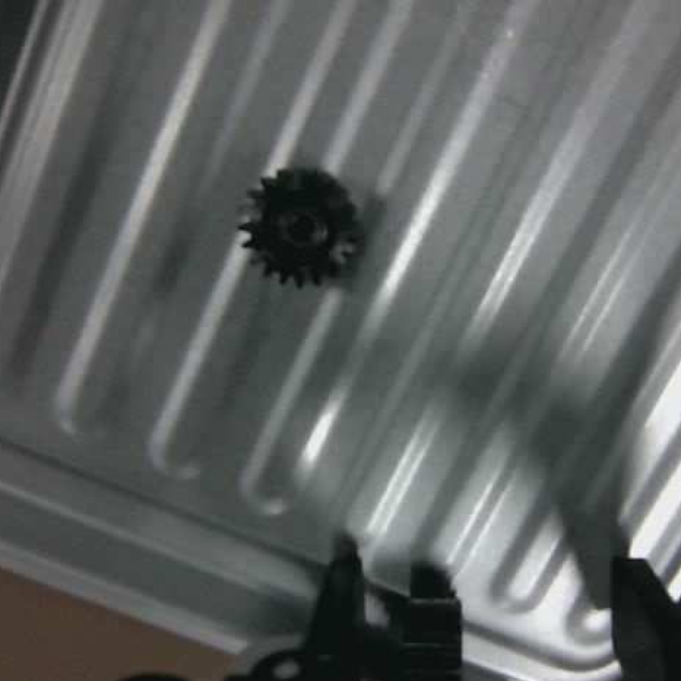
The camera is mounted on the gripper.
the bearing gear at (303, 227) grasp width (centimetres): 2.1
